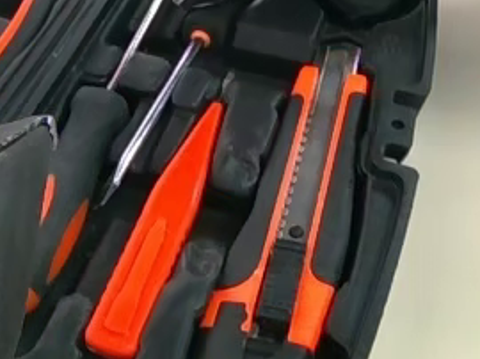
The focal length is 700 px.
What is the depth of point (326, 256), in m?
0.231
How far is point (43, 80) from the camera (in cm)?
26.6
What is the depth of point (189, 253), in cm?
23.3
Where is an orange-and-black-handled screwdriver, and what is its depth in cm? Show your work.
Pixel: (272, 299)
Edges: (252, 209), (347, 246)
Span in the image = sqrt((347 - 252)^2 + (246 - 209)^2) = 102 px
Actual span: about 3.5 cm
Distance = focal length * actual span / span in the image = 700 * 3.5 / 102 = 24.0 cm
